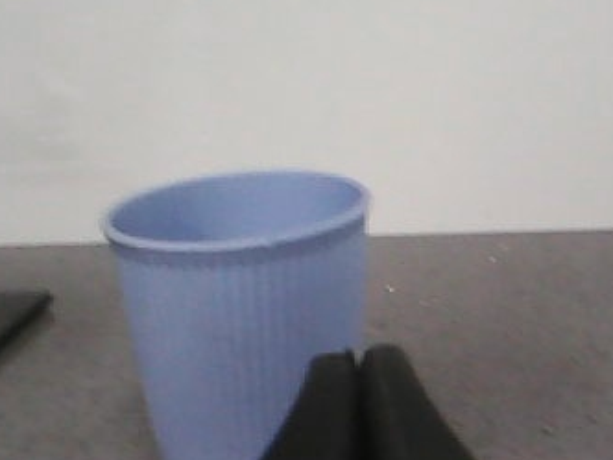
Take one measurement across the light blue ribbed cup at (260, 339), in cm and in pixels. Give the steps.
True size ≈ 6.9 cm
Endpoints: (140, 370), (362, 314)
Size in pixels = sqrt((362 - 140)^2 + (370 - 314)^2) = 229 px
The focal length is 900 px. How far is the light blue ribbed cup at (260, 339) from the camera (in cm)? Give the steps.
Distance from the camera = focal length * true size / size in pixels = 900 * 6.9 / 229 = 27.1 cm
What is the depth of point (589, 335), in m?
0.428
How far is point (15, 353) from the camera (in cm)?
45.0
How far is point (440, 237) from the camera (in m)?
0.575
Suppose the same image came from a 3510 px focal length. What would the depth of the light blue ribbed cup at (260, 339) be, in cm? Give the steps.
Distance from the camera = focal length * true size / size in pixels = 3510 * 6.9 / 229 = 105.8 cm
